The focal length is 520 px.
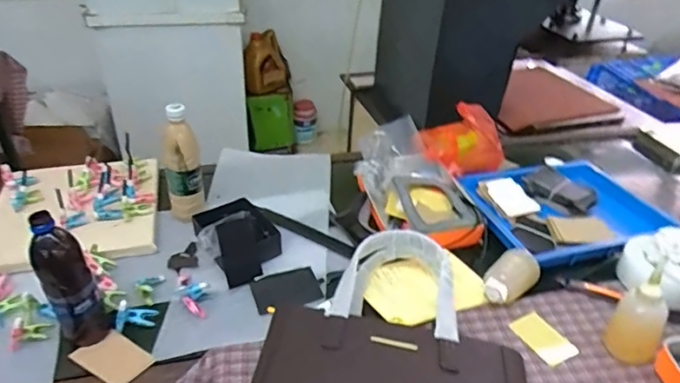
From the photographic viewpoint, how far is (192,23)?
6.660 ft

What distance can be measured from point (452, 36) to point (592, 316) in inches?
31.62

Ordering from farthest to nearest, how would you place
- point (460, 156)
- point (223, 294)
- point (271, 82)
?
point (271, 82)
point (460, 156)
point (223, 294)

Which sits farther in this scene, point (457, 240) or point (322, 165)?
point (322, 165)

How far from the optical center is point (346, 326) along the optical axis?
2.214ft

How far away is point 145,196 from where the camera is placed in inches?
39.31

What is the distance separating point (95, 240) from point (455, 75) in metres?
0.972

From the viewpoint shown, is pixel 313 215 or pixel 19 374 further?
pixel 313 215

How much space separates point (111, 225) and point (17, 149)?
53.21 inches

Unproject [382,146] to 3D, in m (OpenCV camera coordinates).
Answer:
(0.094, -0.099, 1.141)

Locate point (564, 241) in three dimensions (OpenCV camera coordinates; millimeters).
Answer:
(413, 93, 954)

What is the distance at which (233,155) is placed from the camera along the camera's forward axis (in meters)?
1.211

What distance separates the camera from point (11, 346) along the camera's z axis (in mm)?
745

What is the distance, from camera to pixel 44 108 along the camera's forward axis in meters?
2.199

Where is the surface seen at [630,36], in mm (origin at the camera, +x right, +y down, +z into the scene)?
(848, -452, 1526)

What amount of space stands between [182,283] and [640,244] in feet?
2.532

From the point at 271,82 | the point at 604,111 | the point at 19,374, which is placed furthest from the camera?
the point at 271,82

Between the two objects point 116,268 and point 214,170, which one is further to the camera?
point 214,170

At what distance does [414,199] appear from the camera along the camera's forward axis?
103.3cm

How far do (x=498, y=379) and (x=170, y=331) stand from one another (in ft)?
1.572

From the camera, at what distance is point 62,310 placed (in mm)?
724

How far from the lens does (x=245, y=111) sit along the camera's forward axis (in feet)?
8.196

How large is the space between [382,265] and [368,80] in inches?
39.50
